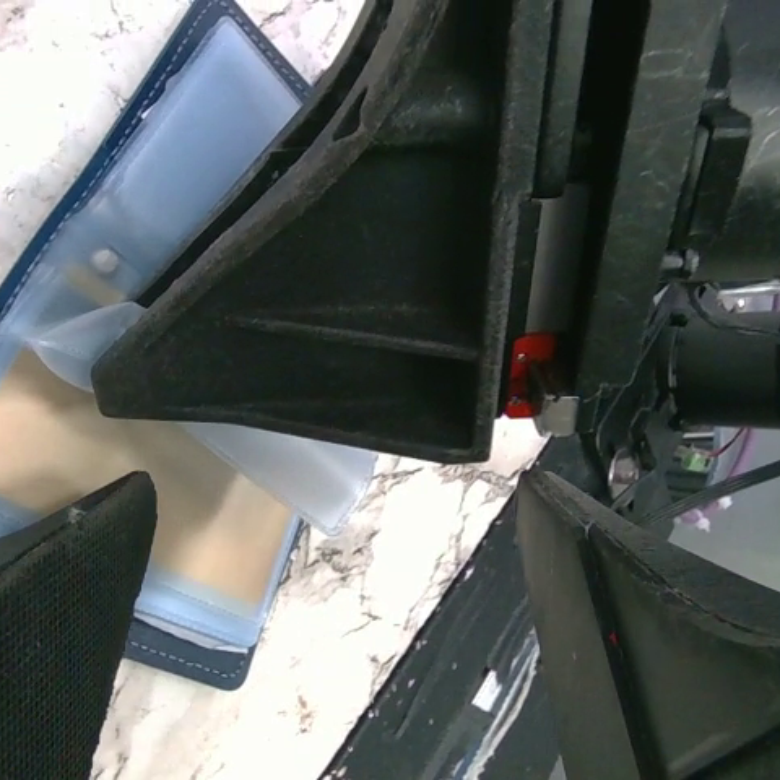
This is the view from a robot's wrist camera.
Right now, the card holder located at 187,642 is 2.6 in from the gripper tips.
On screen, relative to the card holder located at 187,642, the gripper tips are higher.
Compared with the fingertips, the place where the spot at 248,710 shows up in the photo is lower.
